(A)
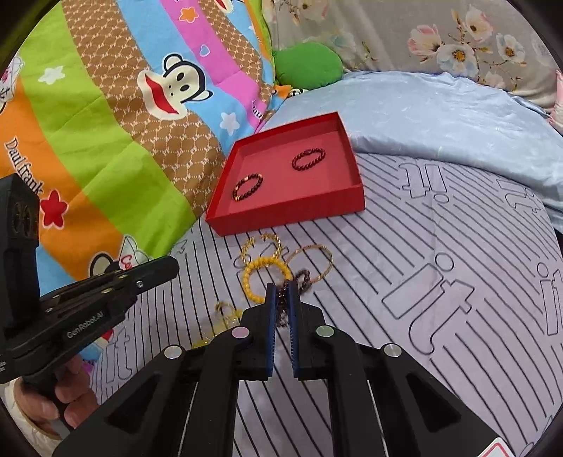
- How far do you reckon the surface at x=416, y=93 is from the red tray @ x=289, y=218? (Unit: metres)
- 0.685 meters
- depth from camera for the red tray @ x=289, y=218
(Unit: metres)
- 0.313 meters
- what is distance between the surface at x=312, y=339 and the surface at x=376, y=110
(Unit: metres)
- 0.586 meters
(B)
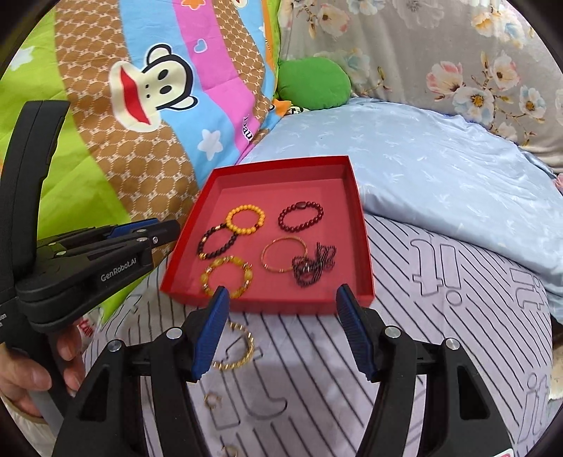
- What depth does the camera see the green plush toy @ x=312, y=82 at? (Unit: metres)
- 0.732 meters
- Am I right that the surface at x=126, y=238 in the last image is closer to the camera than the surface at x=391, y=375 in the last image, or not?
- no
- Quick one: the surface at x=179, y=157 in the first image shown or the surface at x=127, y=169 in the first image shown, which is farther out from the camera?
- the surface at x=179, y=157 in the first image shown
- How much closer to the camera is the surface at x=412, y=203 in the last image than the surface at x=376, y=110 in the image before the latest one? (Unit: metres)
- 0.161 meters
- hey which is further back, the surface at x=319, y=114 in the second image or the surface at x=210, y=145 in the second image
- the surface at x=319, y=114 in the second image
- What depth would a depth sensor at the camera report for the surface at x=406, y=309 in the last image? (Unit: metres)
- 0.216 meters
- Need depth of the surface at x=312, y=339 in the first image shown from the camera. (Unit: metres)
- 0.075 meters
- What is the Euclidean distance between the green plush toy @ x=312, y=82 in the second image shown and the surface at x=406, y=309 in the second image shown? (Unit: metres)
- 0.884 meters
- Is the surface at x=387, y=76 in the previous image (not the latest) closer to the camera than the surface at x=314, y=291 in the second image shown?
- no
